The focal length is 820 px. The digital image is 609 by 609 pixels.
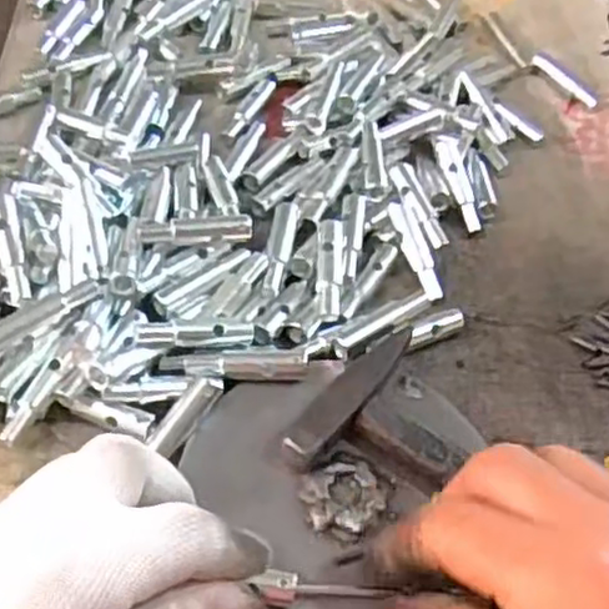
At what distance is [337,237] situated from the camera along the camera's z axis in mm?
386

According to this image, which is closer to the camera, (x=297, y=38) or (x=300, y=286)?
(x=300, y=286)

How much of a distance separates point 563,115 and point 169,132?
9.24 inches

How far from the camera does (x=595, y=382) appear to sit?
0.376 meters

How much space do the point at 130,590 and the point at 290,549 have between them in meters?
0.080

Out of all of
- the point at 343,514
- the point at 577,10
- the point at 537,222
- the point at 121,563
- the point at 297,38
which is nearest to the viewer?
the point at 121,563

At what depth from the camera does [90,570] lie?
9.18 inches

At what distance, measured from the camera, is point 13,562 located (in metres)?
0.246

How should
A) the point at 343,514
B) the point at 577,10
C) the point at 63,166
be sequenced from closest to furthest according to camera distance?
1. the point at 343,514
2. the point at 63,166
3. the point at 577,10

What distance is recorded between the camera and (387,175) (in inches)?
16.57

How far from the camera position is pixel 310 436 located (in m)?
0.317

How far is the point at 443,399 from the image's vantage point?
1.163 ft

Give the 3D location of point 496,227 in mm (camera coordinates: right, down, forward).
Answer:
(100, -40, 434)

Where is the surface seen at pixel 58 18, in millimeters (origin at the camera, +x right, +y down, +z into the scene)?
(-149, -173, 495)

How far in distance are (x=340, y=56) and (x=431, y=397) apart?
223mm

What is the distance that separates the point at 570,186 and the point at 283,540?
26.9cm

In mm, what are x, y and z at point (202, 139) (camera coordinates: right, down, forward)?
(-54, -88, 440)

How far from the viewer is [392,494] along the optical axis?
31.9cm

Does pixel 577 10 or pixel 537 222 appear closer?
pixel 537 222

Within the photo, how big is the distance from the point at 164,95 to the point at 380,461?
0.810ft

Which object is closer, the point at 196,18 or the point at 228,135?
the point at 228,135

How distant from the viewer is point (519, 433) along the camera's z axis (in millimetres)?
356

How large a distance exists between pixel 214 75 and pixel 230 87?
0.011m
